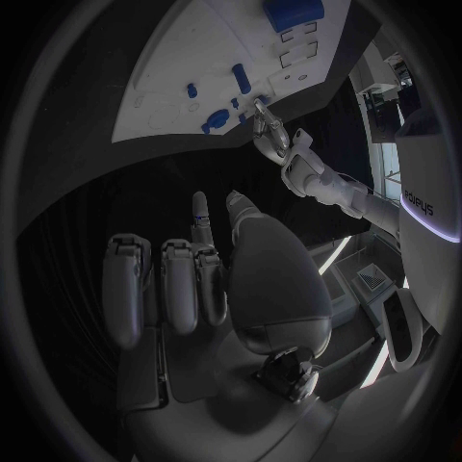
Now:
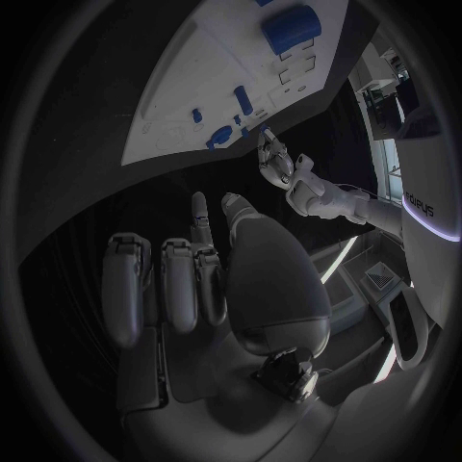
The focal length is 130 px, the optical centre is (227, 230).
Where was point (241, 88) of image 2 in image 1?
[239, 66]
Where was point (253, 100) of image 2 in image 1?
[252, 83]
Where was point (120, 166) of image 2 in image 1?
[111, 144]
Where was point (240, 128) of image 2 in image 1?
[237, 113]
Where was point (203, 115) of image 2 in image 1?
[199, 91]
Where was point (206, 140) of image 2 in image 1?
[202, 122]
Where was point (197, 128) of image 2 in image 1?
[193, 108]
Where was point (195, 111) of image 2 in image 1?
[191, 85]
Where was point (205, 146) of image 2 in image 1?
[201, 130]
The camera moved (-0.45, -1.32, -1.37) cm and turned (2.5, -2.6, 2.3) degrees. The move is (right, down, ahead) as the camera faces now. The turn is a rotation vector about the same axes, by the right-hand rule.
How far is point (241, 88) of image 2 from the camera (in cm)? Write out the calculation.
Same point in image 1: (239, 66)
Lens distortion: too large to triangulate
Depth by eye ≈ 15.0 cm
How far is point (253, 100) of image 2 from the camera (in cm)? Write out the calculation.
Same point in image 1: (252, 83)
Lens distortion: too large to triangulate
Depth by eye ≈ 22.5 cm
